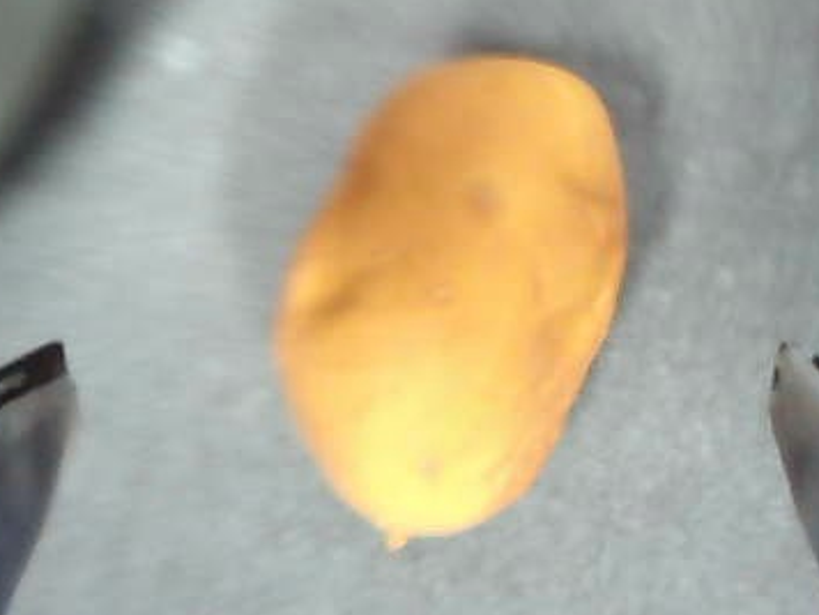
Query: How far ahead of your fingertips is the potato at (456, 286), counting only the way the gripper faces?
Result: ~1.9 in
